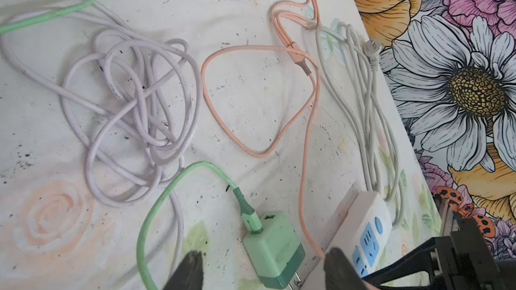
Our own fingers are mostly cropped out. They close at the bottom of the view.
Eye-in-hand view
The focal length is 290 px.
Q: Checking alignment with the white power strip near (360,238): does the arm go left or right?
A: right
